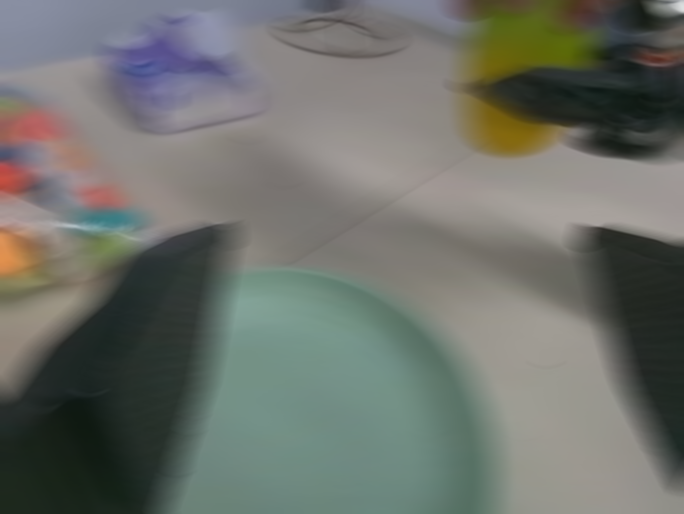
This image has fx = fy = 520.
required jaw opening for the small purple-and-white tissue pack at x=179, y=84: 104 mm
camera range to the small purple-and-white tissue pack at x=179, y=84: 423 mm
